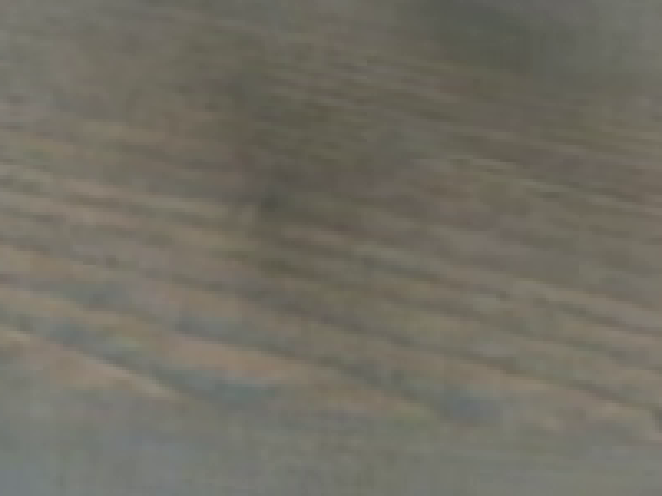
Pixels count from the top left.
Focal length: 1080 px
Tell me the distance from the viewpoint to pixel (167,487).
36.1cm
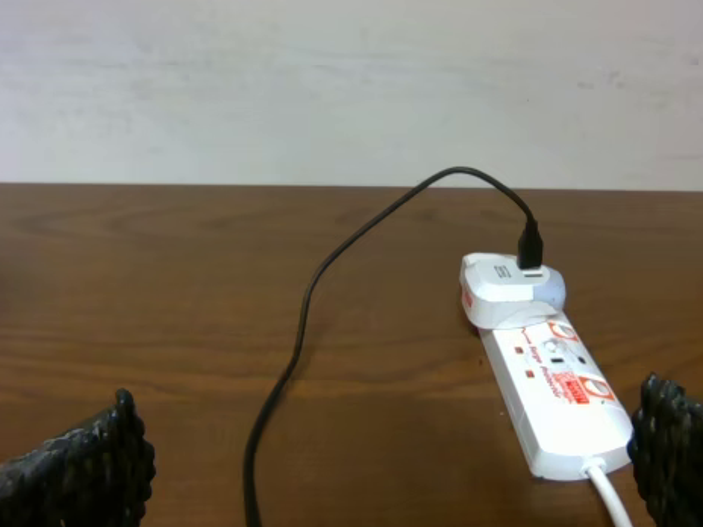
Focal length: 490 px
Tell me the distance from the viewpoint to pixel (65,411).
31.4cm
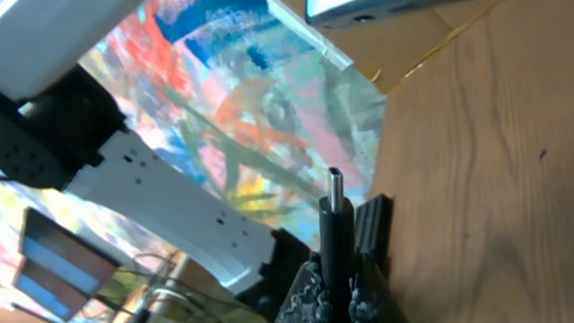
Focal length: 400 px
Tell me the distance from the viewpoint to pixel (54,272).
204.1cm
